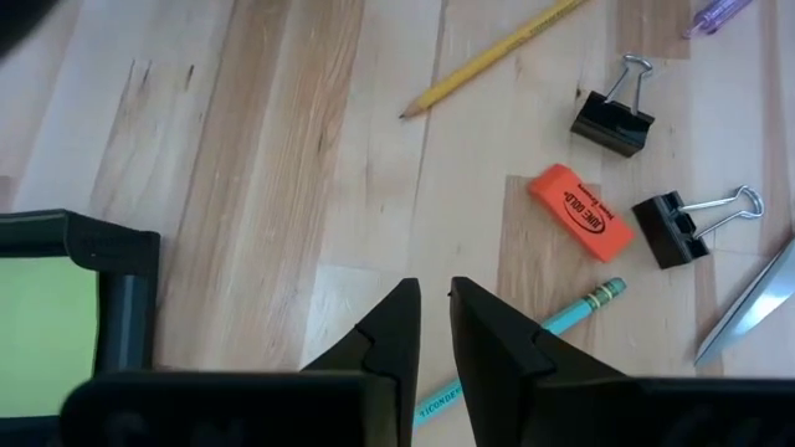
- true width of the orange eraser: 2.0 centimeters
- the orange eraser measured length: 4.9 centimeters
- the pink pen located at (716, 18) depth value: 20.9 centimeters
